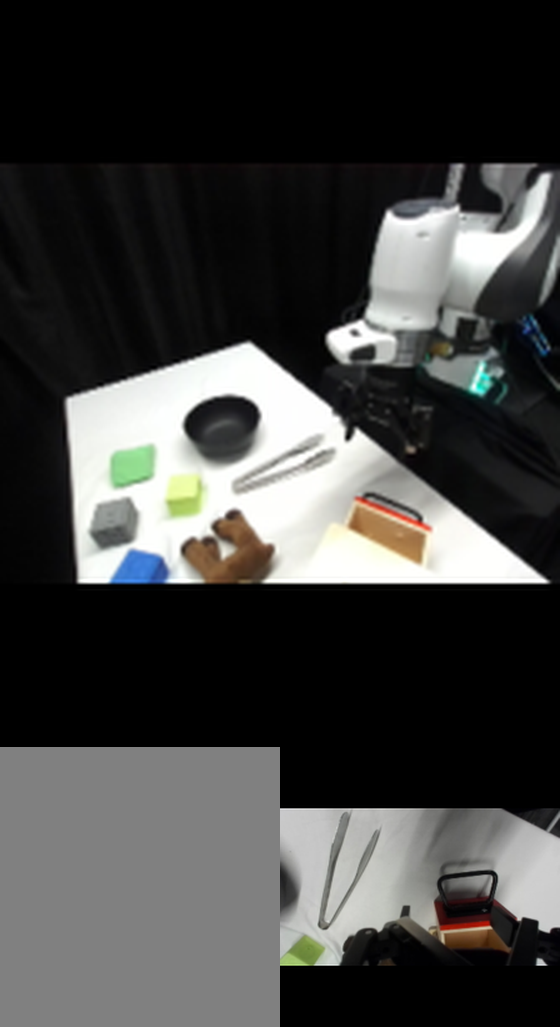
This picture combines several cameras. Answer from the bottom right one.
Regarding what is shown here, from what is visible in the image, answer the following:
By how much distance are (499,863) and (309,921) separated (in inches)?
16.00

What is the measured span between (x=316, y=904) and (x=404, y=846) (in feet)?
0.71

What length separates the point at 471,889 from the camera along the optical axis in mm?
305

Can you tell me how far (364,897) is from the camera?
0.31 m

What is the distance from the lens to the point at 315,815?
246mm

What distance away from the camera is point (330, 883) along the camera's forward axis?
11.47 inches

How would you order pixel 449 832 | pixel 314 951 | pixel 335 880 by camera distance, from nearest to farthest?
pixel 449 832 → pixel 335 880 → pixel 314 951

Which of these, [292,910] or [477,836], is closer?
[477,836]

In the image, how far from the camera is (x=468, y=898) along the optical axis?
0.31 metres

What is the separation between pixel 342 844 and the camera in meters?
0.27

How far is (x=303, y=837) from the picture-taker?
0.26 m

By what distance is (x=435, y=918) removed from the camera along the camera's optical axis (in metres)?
0.33

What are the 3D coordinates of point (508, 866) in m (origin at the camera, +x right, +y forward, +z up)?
(0.167, 0.289, 0.043)

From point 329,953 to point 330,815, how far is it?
12.04 inches

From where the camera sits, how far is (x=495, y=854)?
0.28m

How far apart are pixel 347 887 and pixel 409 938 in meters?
0.25

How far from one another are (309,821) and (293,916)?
20.2 centimetres

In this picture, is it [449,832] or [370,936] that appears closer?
[370,936]

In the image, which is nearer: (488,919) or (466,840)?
(488,919)

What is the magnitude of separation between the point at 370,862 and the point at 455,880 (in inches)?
6.49

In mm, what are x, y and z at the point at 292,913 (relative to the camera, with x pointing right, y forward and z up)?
(-269, 315, -52)

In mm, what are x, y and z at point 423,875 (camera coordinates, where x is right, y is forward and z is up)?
(5, 291, 27)

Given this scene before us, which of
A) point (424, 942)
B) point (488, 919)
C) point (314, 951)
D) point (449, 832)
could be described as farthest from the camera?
point (314, 951)
